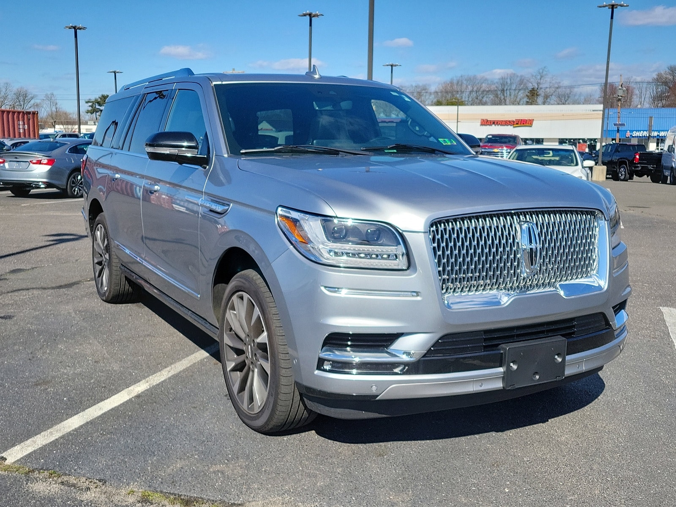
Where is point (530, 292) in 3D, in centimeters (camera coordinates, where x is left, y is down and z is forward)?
(-86, 17, 319)

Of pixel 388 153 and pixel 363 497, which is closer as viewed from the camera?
pixel 363 497

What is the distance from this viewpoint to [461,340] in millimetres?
3041

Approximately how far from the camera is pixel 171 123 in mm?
4957

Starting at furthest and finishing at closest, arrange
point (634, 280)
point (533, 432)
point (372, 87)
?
1. point (634, 280)
2. point (372, 87)
3. point (533, 432)

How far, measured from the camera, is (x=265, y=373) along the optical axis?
11.5 feet

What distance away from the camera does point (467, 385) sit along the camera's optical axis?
3.06m

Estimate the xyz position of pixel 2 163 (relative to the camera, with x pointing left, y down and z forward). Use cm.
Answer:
(845, -227, 1803)

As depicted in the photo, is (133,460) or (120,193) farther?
(120,193)

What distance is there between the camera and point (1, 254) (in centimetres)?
924

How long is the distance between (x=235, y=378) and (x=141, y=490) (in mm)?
872

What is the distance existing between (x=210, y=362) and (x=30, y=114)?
5032 centimetres

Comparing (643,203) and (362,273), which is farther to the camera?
(643,203)

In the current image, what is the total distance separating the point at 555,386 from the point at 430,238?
995 mm

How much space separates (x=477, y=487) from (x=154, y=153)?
2616 millimetres

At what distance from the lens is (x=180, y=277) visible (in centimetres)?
444

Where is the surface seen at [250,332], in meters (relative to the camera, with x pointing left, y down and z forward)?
(0.44, 0.39, 3.57)

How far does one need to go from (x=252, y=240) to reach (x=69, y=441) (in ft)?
4.53

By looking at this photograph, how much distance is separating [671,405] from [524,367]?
1481 millimetres

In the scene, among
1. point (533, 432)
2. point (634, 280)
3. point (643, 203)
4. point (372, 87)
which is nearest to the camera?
point (533, 432)

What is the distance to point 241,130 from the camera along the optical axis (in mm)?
4258

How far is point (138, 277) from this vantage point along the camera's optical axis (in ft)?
17.8

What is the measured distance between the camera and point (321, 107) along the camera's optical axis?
15.3 ft
